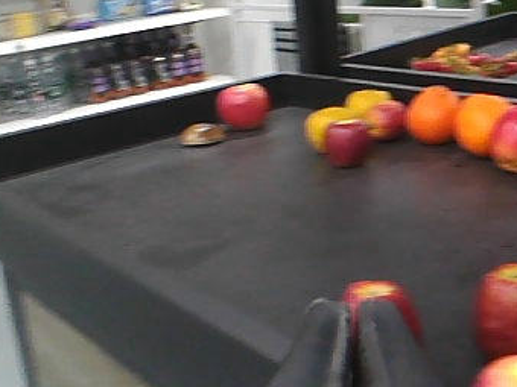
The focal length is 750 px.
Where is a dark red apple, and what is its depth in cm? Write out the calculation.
Location: (244, 102)
Endpoints: (216, 106), (269, 106)
Span in the image = 269 - 216 = 53 px
Actual span ≈ 9.9 cm
Depth = focal length * actual span / span in the image = 750 * 9.9 / 53 = 140.1 cm
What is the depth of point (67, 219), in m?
1.03
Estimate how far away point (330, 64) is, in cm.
159.3
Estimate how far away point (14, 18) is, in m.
2.80
